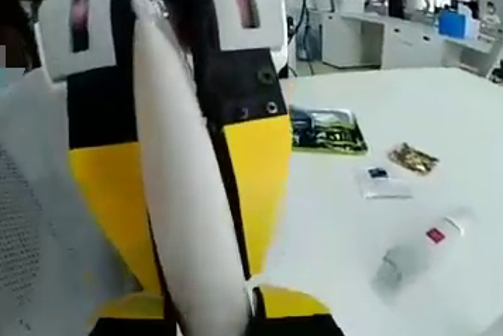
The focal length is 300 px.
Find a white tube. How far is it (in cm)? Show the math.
Location: (193, 225)
Edge pixels: (146, 200), (223, 182)
Apparent size = sqrt((223 - 146)^2 + (200 - 182)^2) = 79 px
Physical size ≈ 2.1 cm
Depth = focal length * physical size / apparent size = 300 * 2.1 / 79 = 8.0 cm
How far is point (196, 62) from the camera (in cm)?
9.2
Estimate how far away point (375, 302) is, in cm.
18.1
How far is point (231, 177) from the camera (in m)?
0.09
